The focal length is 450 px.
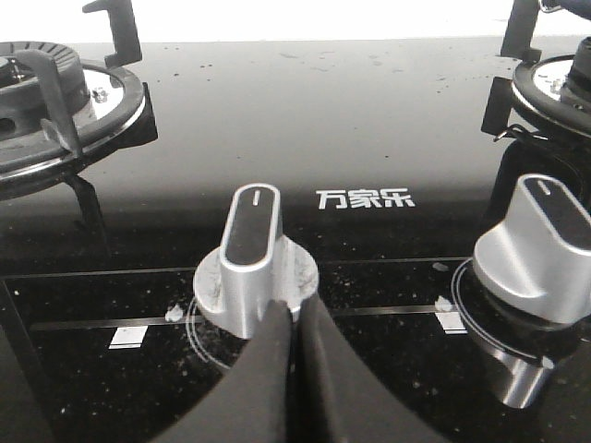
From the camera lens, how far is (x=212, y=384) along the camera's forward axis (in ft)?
0.474

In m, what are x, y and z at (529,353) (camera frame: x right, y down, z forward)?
(0.078, 0.050, 0.154)

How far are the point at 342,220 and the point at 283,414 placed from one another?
15.6cm

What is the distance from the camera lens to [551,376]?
0.147 meters

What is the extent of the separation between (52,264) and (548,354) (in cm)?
19.2

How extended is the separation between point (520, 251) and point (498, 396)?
0.048m

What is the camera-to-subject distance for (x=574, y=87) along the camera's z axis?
316mm

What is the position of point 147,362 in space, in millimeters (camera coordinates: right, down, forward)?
(-49, 53, 152)

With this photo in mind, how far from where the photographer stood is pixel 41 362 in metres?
0.153

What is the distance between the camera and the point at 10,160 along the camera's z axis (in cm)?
24.1

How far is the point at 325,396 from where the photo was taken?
0.066 meters

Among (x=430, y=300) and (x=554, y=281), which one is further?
(x=430, y=300)

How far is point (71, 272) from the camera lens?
18.8 cm

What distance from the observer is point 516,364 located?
0.150 metres

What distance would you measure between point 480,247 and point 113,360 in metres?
0.135

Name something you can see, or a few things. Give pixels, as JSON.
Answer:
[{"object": "glossy black glass cooktop", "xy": [305, 111]}]

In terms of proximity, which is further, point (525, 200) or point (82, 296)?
point (82, 296)

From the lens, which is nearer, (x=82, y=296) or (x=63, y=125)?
(x=82, y=296)
